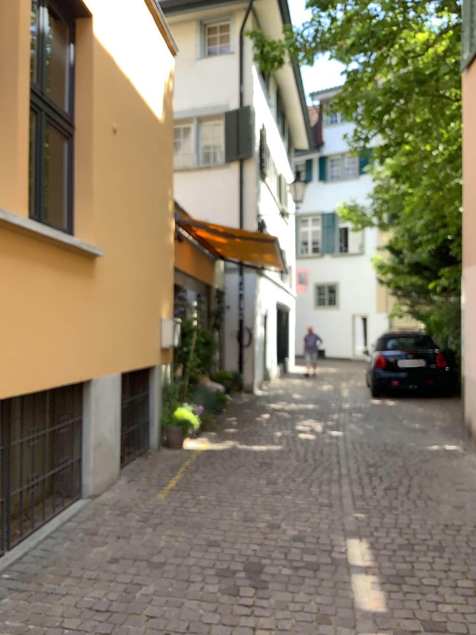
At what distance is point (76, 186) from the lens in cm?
447

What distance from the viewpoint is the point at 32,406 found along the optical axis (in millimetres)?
3625

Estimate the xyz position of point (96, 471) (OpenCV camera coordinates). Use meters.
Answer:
(-1.21, 1.33, 4.55)

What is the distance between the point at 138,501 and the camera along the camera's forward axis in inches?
171

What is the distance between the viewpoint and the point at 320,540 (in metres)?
3.61

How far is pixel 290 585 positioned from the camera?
3004 millimetres

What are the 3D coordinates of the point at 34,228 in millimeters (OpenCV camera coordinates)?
(-1315, -562, 3436)

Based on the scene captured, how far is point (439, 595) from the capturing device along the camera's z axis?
2.91 m

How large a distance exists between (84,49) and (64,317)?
2335mm

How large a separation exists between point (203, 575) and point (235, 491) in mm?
1596

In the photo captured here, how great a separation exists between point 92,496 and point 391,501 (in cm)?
249

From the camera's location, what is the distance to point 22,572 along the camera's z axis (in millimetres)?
3082

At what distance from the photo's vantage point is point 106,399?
15.5 feet

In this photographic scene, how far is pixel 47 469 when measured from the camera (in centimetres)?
394

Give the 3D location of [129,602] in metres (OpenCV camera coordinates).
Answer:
(-0.57, 1.49, 2.77)

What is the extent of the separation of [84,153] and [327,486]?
362 cm
